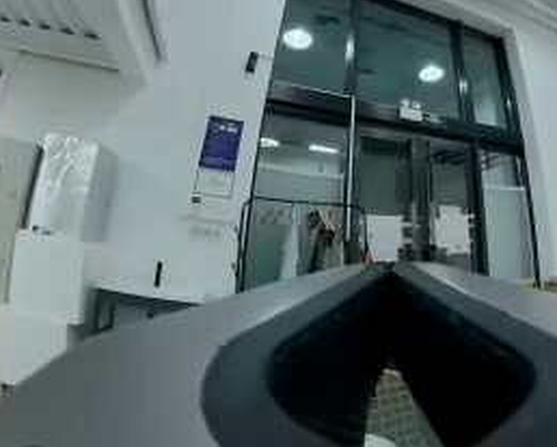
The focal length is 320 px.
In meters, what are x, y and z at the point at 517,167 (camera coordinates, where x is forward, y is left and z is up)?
(3.593, -3.134, 0.566)

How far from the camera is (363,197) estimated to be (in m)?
3.199

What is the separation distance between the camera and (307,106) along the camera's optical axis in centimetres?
306.5

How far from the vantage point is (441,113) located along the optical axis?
347.3 centimetres

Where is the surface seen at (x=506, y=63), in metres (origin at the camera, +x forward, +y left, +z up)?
(3.613, -3.315, 2.216)

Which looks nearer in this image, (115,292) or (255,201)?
(115,292)

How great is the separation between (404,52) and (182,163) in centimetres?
291.3

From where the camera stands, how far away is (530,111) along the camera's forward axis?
3.277m

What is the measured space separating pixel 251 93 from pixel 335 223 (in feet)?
4.482

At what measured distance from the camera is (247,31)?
2.817 metres

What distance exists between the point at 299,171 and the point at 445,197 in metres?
1.669

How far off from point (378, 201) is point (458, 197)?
1.012 m

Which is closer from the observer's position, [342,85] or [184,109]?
[184,109]

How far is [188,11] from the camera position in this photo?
2.732 m

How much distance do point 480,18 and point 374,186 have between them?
305.0 centimetres

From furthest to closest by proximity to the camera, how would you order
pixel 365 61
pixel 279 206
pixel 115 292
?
pixel 365 61
pixel 279 206
pixel 115 292

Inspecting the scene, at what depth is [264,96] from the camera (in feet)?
9.205

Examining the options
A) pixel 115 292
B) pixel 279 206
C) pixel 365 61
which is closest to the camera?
pixel 115 292

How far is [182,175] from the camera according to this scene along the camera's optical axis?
2660 mm

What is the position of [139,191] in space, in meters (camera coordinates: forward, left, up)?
(2.599, 1.065, 0.204)

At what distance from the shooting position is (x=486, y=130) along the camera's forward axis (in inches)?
133.87

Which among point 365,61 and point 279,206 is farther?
point 365,61

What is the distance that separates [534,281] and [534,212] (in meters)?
0.884
